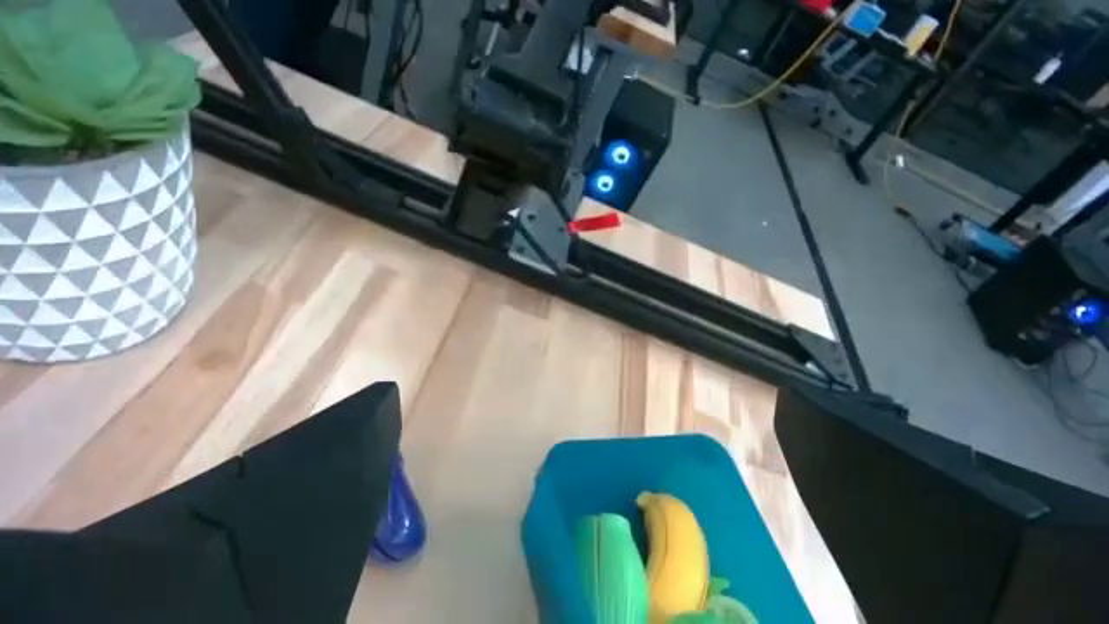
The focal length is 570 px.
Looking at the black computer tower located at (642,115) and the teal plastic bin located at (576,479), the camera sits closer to the teal plastic bin.
